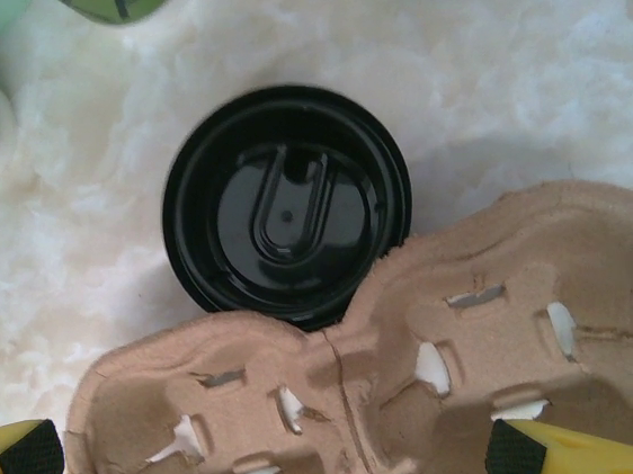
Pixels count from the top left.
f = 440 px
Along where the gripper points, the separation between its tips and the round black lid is 0.098 m.
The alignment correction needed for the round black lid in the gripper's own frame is 0.004 m right and 0.023 m up.
